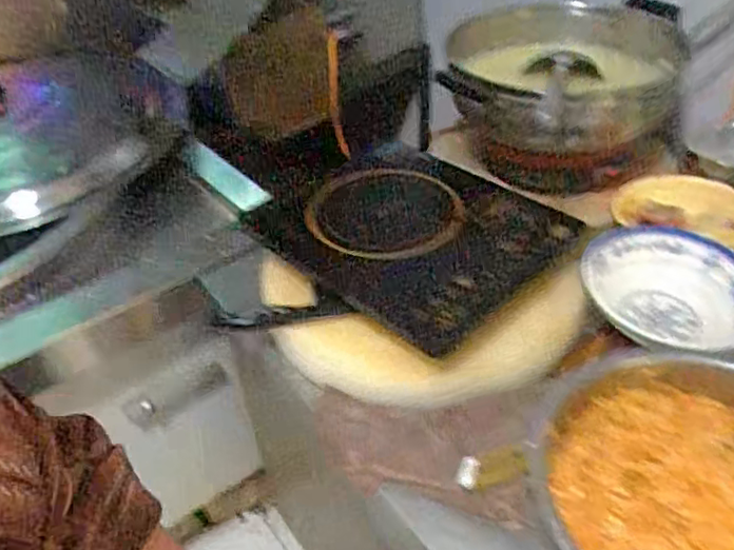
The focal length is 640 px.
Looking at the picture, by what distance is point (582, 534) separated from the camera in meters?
0.525

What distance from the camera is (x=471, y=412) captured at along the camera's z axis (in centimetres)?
68.2

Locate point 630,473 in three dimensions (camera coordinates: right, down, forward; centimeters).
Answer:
(22.2, 16.8, 54.2)

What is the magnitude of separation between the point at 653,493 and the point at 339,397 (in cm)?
33.8

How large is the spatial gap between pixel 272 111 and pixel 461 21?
1.320 feet

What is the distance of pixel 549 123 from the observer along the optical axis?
894 mm

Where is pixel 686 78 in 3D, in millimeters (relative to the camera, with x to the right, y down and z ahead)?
(500, -308, 1019)

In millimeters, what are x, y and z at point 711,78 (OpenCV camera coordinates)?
(533, -304, 1008)

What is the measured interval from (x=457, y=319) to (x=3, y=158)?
90.4cm

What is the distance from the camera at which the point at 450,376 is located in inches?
28.50

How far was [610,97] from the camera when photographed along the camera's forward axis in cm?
85.2

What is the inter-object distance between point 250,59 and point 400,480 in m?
0.774

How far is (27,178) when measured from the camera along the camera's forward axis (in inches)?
44.48

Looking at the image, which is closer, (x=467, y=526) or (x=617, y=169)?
(x=467, y=526)

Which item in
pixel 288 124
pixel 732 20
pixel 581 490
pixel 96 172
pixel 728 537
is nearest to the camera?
pixel 728 537

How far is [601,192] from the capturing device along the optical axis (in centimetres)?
98.7

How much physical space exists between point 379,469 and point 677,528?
279 mm

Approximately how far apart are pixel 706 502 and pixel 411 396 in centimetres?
30.3

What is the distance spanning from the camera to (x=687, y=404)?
25.18 inches

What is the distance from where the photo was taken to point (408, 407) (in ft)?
2.331

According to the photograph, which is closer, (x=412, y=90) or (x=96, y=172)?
(x=96, y=172)

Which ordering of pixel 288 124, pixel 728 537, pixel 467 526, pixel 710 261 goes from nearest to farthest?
pixel 728 537
pixel 467 526
pixel 710 261
pixel 288 124

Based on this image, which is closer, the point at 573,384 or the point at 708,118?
the point at 573,384
